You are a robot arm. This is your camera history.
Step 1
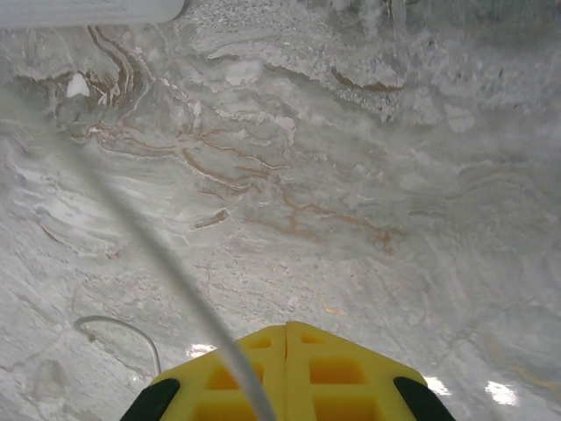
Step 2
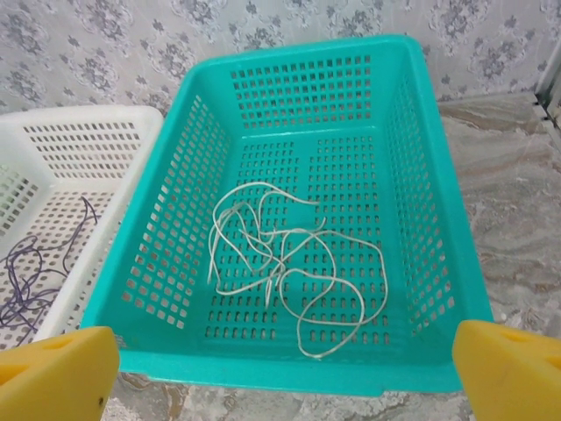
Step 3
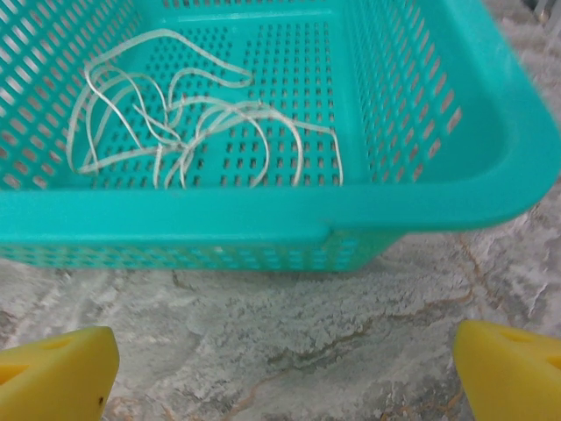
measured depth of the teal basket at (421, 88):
0.15 metres
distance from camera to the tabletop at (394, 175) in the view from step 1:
0.18 metres
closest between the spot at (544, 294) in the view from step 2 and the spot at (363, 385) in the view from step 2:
the spot at (363, 385) in the view from step 2
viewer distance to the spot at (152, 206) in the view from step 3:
0.08 metres
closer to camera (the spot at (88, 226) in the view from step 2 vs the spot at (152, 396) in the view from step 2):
the spot at (152, 396) in the view from step 2
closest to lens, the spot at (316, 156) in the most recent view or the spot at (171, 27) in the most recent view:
the spot at (316, 156) in the most recent view
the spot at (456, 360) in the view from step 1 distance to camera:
0.17 metres
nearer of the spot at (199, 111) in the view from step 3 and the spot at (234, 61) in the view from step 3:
the spot at (199, 111) in the view from step 3
